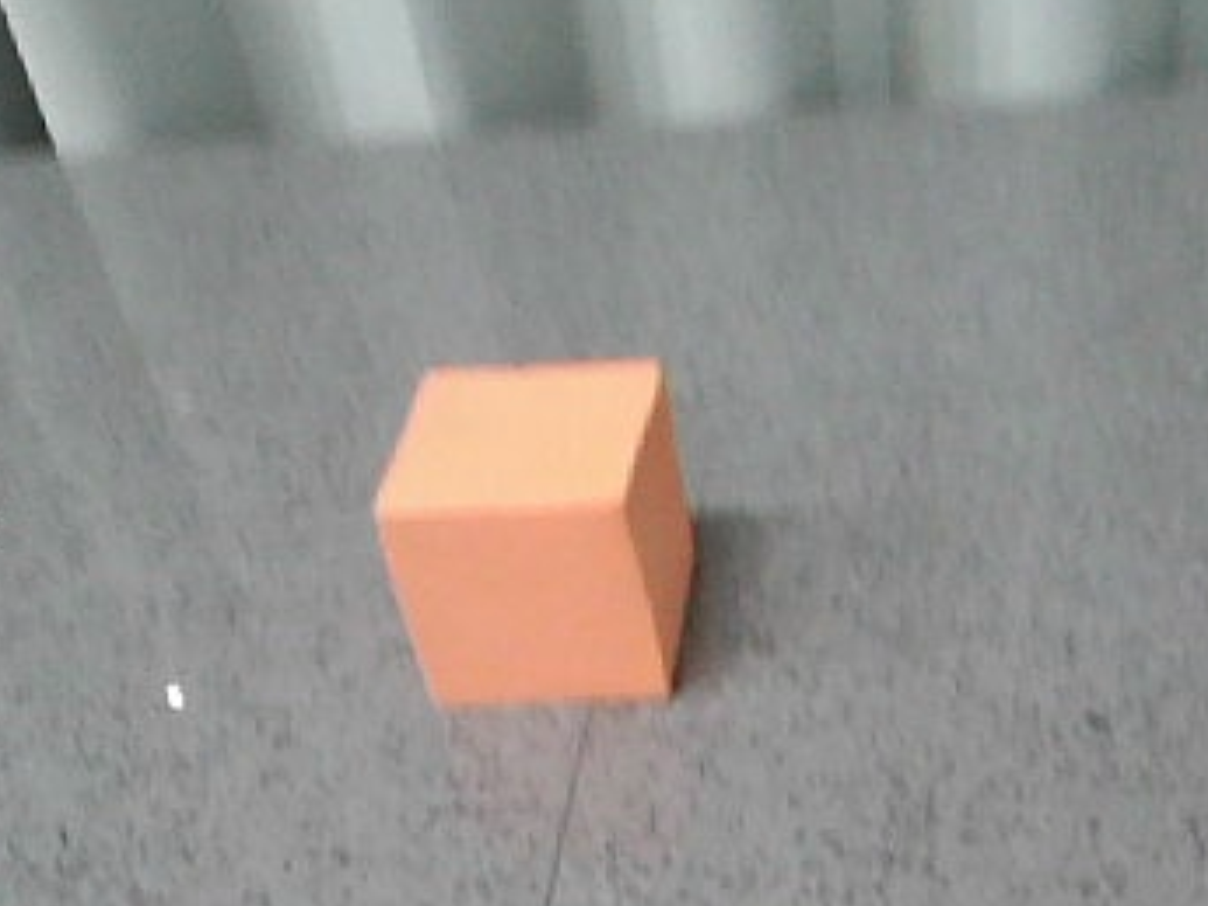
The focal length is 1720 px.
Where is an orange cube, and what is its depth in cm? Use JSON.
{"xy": [530, 508], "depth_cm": 38.9}
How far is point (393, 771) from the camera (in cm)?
41.4
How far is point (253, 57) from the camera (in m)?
0.71
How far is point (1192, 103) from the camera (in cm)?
65.4
